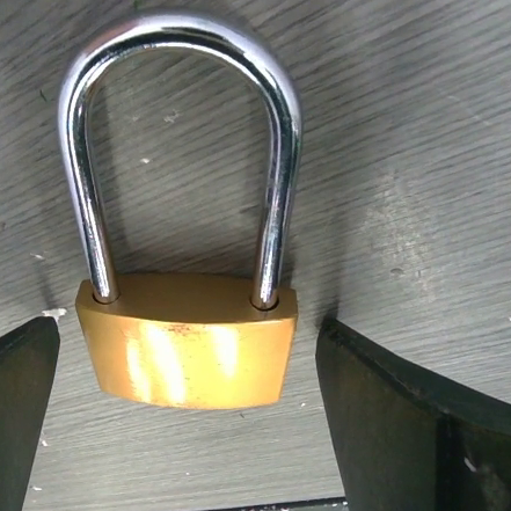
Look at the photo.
Measured at the fingertips, my distance to the brass padlock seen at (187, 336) is 2.3 centimetres.
Measured from the fingertips, the steel shackle is 8.8 centimetres away.
